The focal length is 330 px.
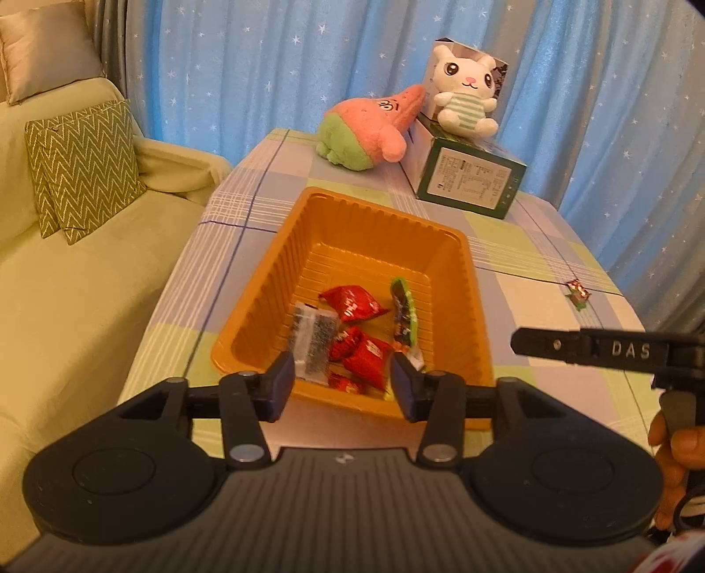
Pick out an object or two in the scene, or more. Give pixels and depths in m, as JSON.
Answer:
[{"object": "checked worktop", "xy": [520, 246], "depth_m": 0.550}]

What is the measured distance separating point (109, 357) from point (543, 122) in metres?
1.314

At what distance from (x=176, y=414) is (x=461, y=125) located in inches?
23.29

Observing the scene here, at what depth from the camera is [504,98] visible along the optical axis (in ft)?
2.201

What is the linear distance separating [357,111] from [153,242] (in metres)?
0.675

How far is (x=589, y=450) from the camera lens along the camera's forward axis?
49 mm

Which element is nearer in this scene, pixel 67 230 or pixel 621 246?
pixel 67 230

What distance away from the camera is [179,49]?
0.848 metres

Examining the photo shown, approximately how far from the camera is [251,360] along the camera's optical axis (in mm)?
247

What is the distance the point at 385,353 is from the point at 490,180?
440 millimetres

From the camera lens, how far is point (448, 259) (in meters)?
0.396

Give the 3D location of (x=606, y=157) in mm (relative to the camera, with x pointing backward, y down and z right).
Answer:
(-717, -373, 810)

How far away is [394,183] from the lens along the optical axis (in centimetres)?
61.6

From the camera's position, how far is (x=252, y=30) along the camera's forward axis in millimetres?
775

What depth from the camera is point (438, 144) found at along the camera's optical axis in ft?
1.699

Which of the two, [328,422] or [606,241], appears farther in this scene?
[606,241]

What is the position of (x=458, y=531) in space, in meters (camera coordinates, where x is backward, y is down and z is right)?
(-0.038, 0.040, 0.018)
